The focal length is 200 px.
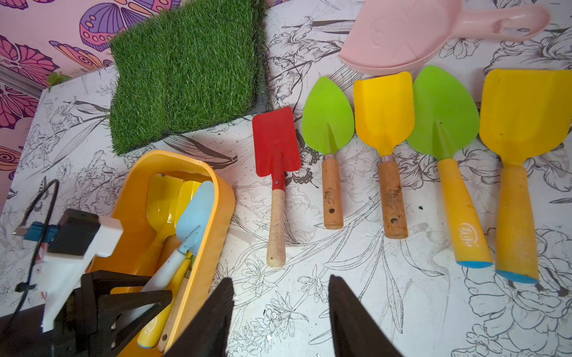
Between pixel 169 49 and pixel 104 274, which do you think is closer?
pixel 104 274

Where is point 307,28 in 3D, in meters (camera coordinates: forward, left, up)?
(0.340, -0.045, 0.231)

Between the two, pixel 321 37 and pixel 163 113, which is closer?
pixel 321 37

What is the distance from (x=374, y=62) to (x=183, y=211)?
34.1 centimetres

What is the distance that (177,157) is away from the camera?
27.3cm

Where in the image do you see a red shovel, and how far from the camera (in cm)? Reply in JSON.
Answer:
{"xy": [275, 142], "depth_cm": 29.4}

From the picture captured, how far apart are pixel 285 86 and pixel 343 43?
106mm

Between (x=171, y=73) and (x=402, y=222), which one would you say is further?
(x=171, y=73)

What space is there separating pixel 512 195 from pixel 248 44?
37.9 cm

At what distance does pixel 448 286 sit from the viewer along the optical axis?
0.673 feet

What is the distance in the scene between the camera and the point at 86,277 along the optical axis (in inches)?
8.28

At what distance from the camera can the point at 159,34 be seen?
390 mm

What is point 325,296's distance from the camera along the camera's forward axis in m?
0.237

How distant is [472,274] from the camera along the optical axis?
0.663 feet

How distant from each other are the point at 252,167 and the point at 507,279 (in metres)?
0.305

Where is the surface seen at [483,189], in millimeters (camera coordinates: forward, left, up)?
(216, -218, -14)

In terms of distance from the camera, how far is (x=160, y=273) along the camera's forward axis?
0.245 meters

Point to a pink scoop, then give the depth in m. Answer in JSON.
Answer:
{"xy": [402, 37], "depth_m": 0.281}

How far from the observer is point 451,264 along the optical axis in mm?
209
